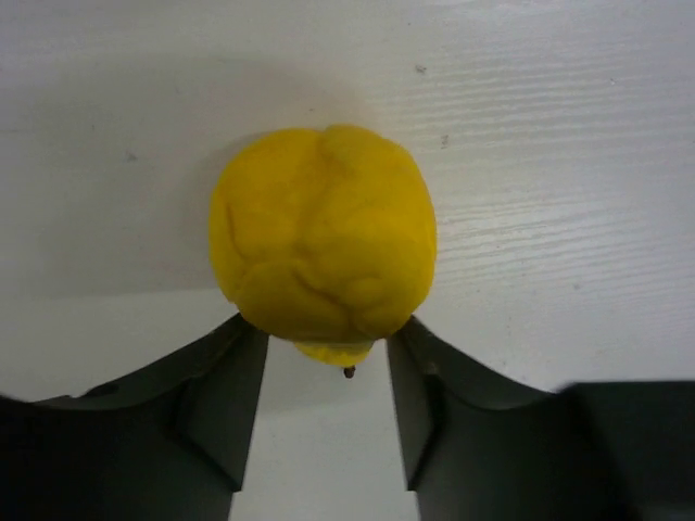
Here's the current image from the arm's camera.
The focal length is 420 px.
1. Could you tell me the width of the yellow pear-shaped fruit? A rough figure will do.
64 millimetres
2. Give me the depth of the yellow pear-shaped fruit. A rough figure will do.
100 millimetres
